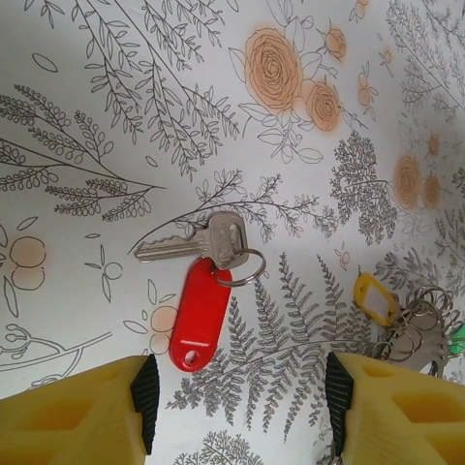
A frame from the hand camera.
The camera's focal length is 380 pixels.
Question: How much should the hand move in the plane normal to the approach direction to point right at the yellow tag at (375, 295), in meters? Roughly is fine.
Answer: Aligning the claw with the yellow tag at (375, 295) in the gripper frame takes 0.09 meters right and 0.08 meters down.

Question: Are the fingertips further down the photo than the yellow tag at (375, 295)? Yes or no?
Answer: Yes.

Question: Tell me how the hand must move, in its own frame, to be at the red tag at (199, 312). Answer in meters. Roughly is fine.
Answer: The fingertips will meet the red tag at (199, 312) after a gripper-frame move of 0.02 meters left, 0.03 meters down and 0.06 meters forward.

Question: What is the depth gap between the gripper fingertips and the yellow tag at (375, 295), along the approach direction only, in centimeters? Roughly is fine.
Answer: The approach depth from the fingertips to the yellow tag at (375, 295) is about 14 centimeters.

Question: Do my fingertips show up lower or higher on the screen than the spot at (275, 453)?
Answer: The fingertips are higher in the image.

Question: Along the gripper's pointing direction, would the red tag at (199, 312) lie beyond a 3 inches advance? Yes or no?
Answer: no

